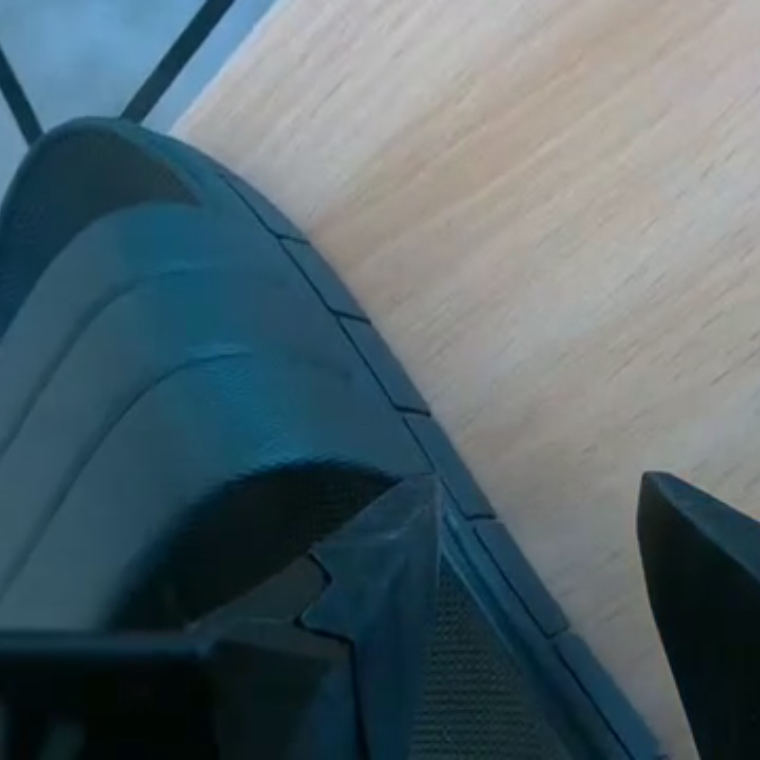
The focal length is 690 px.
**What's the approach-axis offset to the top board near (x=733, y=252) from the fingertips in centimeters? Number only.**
15.4

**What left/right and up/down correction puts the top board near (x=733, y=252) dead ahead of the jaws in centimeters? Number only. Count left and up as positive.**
[-8.8, 1.7]

